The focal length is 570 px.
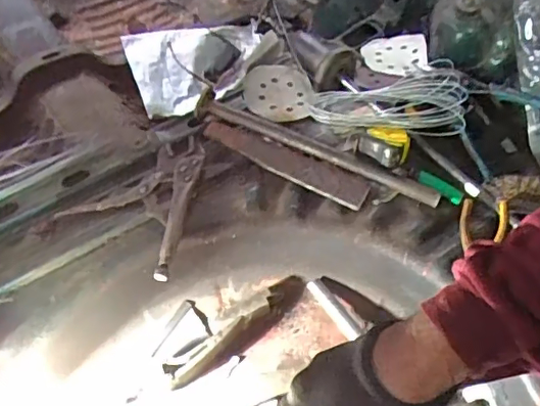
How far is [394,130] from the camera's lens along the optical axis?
806mm

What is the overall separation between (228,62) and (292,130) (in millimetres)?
670

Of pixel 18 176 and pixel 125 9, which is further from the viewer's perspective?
pixel 125 9

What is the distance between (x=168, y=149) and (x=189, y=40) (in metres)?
0.696

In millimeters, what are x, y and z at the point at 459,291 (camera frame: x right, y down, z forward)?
(121, 57, 353)

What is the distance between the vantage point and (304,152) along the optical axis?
0.823 metres

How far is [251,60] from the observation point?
1.455 m

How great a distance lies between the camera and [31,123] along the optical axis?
1.379 metres

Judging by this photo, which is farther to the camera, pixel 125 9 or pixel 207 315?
pixel 125 9

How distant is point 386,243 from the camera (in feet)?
2.463

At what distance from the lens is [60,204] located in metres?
0.808

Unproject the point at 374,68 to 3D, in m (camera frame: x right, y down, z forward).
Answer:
(0.168, -0.216, 0.917)

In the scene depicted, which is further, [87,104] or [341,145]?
[87,104]

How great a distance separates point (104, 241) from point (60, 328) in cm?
12.8

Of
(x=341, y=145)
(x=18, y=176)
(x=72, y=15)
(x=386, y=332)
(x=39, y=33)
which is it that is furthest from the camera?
(x=72, y=15)

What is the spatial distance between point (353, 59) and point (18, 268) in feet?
1.845

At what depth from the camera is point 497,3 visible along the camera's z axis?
818 millimetres

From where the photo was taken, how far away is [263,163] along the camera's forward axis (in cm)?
82.7

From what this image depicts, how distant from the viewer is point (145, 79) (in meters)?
1.367

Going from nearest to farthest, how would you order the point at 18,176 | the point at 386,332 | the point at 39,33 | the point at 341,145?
1. the point at 386,332
2. the point at 341,145
3. the point at 18,176
4. the point at 39,33

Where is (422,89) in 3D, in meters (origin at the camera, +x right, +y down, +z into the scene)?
(0.224, -0.166, 0.833)

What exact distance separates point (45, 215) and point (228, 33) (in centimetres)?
86.0

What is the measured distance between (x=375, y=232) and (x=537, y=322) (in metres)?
0.422
